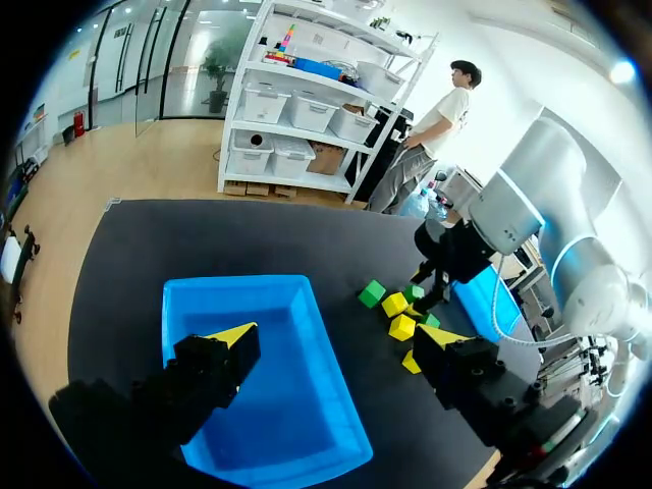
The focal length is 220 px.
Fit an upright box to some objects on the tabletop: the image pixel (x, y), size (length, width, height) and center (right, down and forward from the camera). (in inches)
1. yellow cube: [401, 327], [1.5, 1.1, 1.2], [4.7, 5.5, 12.4] in
2. green cube: [373, 293], [1.2, 1.2, 1.1], [2.9, 3.4, 13.5] in
3. yellow cube: [395, 304], [1.3, 1.2, 1.2], [4.5, 4.2, 13.5] in

